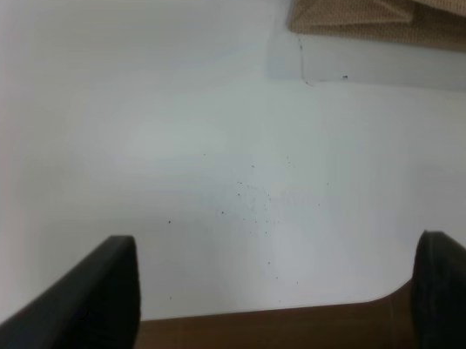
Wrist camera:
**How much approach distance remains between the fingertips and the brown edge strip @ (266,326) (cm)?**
Approx. 14.8 cm.

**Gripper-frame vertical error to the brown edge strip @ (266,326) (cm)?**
Roughly 15.0 cm down.

